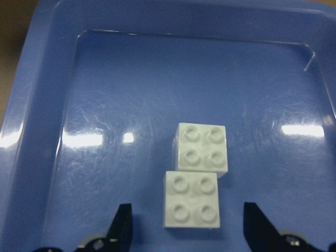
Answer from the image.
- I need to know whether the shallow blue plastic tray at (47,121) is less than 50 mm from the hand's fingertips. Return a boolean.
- False
